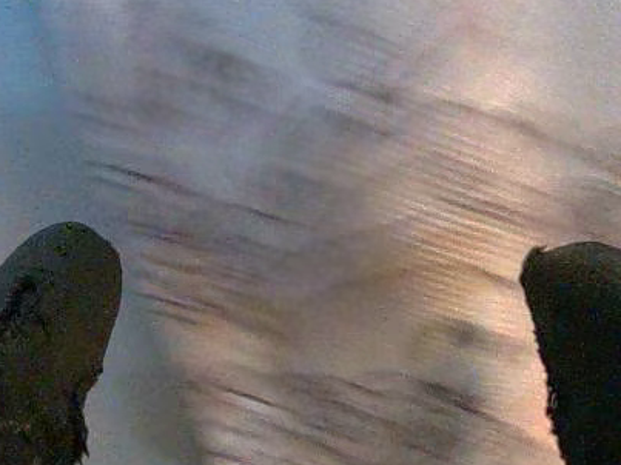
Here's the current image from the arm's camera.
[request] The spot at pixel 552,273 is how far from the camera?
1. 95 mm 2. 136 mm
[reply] 1
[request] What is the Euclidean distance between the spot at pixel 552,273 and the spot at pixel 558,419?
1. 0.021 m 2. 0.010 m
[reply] 1
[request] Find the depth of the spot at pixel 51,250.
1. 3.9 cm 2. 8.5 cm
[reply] 2
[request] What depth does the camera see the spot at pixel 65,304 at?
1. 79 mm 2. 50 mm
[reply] 1
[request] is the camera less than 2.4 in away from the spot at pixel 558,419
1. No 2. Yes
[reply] 1
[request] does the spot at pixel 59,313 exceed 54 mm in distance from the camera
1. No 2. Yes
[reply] 2
